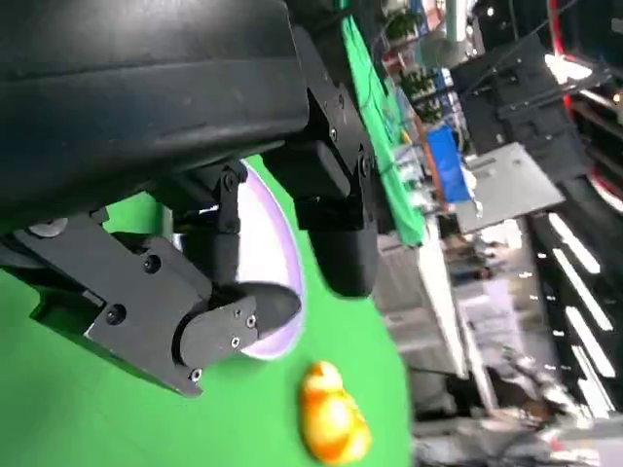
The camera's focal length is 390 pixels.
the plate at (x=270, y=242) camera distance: 416 millimeters
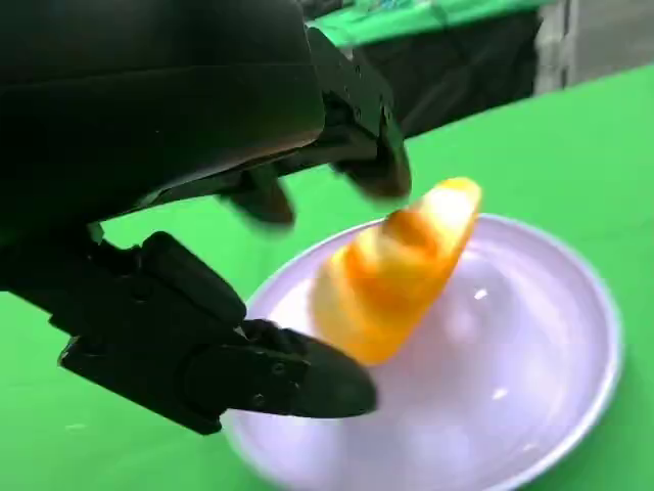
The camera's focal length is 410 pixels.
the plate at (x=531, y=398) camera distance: 168 millimeters
